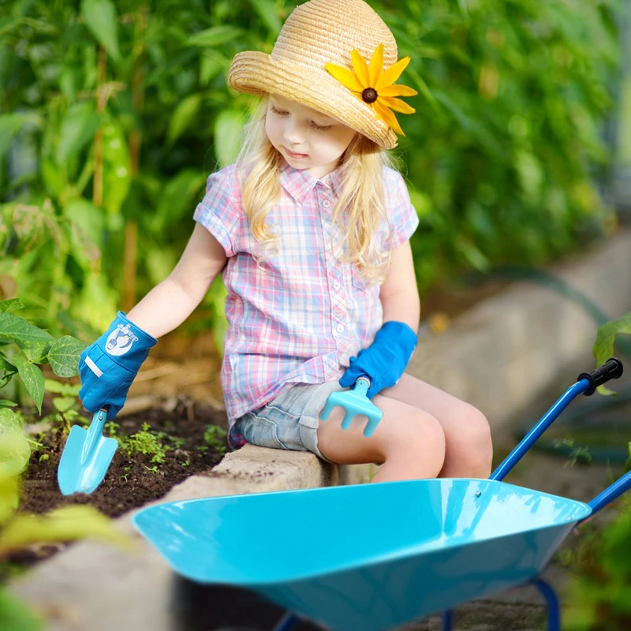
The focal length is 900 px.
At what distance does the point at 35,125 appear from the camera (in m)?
2.83

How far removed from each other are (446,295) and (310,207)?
2.43 metres

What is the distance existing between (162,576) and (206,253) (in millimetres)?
861

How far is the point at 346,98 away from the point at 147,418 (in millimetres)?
1106

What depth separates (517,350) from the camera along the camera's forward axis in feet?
12.4

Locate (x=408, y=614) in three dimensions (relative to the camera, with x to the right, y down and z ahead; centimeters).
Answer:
(14, 46, 138)

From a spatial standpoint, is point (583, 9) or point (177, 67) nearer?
point (177, 67)

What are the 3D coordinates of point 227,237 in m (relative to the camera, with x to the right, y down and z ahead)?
(-0.20, -0.17, 2.00)

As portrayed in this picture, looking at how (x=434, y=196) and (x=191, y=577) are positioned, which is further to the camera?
(x=434, y=196)

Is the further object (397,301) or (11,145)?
(11,145)

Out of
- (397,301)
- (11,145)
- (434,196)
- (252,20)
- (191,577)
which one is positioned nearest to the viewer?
(191,577)

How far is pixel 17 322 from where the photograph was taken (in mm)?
1832

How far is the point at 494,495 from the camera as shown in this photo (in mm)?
1655

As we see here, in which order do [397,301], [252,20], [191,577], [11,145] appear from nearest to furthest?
[191,577]
[397,301]
[252,20]
[11,145]

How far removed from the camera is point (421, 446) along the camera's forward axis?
6.13ft

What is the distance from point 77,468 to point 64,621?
62 centimetres

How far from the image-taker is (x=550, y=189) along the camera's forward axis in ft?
14.6

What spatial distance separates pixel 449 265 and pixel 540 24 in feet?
4.51

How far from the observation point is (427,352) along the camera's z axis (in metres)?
3.20

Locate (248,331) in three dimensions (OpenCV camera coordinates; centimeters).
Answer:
(-15, 4, 206)

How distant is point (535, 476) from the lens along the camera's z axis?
307 cm

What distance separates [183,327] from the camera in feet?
10.5

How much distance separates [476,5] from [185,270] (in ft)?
5.72
